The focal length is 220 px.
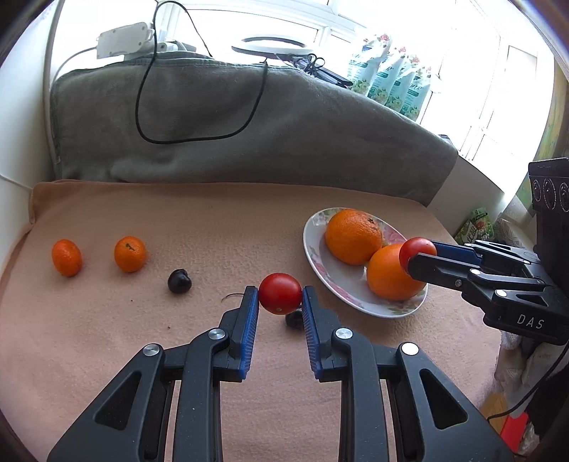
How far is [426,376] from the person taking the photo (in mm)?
51

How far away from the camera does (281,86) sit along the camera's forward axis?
24.3 cm

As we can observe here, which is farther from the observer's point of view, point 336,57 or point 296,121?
point 336,57

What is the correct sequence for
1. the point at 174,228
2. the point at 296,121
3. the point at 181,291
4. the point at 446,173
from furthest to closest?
the point at 446,173 → the point at 296,121 → the point at 174,228 → the point at 181,291

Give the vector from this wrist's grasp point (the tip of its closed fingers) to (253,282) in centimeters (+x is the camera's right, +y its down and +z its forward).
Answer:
(-2.8, 1.3, 9.1)

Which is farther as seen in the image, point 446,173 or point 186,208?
point 446,173

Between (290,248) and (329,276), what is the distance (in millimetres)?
65

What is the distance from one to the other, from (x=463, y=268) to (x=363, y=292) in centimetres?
14.2

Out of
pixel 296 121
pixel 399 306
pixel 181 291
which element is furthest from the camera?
pixel 296 121

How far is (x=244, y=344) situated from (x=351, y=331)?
0.042 meters

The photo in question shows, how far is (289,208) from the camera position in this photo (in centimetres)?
32.5

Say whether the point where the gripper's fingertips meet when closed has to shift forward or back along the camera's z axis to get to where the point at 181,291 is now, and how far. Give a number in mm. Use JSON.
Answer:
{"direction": "forward", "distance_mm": 58}

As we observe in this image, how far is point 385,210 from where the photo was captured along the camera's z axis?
0.395 meters

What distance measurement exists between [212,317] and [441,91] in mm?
1731

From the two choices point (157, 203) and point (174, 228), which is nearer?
point (174, 228)

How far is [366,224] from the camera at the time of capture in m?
0.240

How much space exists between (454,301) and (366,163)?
11.26 inches

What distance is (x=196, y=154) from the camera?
0.269 m

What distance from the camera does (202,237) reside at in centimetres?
24.8

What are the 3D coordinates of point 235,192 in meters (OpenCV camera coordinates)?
(-0.067, -0.066, 0.318)

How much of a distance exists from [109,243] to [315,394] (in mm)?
270

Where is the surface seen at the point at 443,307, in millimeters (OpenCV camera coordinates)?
(240, 104, 243)

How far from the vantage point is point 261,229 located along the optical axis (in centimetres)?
28.2

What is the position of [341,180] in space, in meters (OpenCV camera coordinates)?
(0.111, -0.101, 0.376)

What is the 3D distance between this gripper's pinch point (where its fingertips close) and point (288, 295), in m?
0.016

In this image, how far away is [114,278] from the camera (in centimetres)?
17.7

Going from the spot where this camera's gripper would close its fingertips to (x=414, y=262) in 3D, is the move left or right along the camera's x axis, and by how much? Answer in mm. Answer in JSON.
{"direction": "right", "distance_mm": 91}
